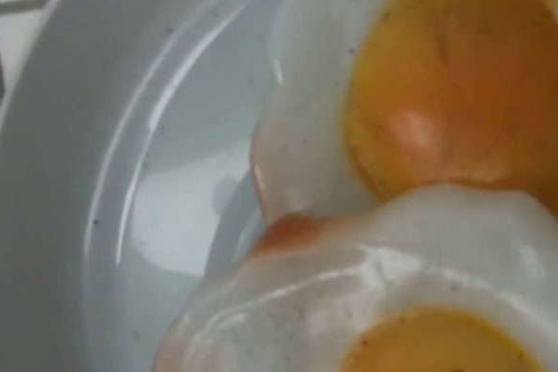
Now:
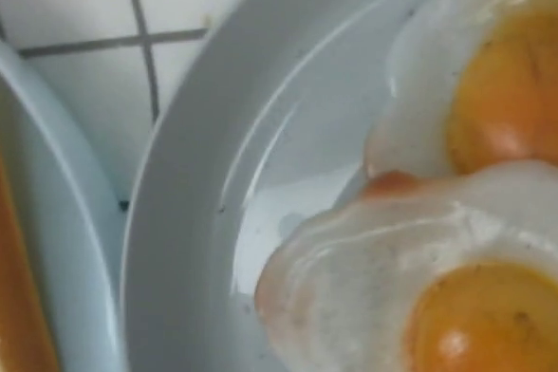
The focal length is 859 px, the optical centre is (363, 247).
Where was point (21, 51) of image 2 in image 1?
out of view
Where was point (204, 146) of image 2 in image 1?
[60, 145]
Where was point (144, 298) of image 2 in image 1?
[7, 326]
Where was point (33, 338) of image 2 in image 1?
out of view
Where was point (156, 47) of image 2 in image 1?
out of view
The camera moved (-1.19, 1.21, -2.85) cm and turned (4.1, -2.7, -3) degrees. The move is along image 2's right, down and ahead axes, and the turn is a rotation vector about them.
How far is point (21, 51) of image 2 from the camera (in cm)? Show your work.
Same point in image 1: out of view, so can't triangulate
Estimated depth ≈ 22.3 cm
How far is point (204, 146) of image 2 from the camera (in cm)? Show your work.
Same point in image 1: (60, 145)
Lens distortion: small
Without the rotation = (60, 145) rotated by (-4.1, 2.7, 3) degrees = (111, 194)
Parallax in x = 111 − 204 = -93 px
Pixels from centre = 111 − 363 = -252 px
Depth = (focal length × move right − pixels from centre × move ahead) / parallax = (859 × (-1.19) − (-252) × (-2.85)) / (-93) = (-1022.21 − 718.2) / (-93) = -1740.41 / (-93) = 18.7 cm
